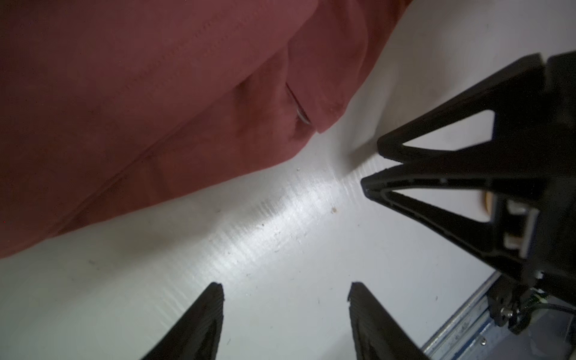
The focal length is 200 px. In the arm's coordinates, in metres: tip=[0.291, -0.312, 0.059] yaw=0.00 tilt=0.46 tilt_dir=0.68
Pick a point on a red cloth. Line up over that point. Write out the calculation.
Red cloth: pixel (148, 105)
Going straight down, the gripper lands at: (261, 249)
Gap right in the image ≈ -0.052 m
Gap up in the image ≈ 0.081 m
Image right, in the arm's axes = (cos(yaw), sin(yaw)) = (cos(0.00), sin(0.00)) = (1.000, 0.000)
Image up, in the arm's axes = (-sin(yaw), cos(yaw)) = (0.000, 1.000)
Move = gap right · image right + gap up · image up = -0.052 · (1.000, 0.000) + 0.081 · (0.000, 1.000) = (-0.052, 0.081) m
New position = tip + move = (0.291, -0.312) + (-0.052, 0.081) = (0.239, -0.231) m
Length of the move = √((-0.052)² + 0.081²) = 0.096 m
Already lined up (within 0.02 m)? 0.096 ≥ 0.02, so no
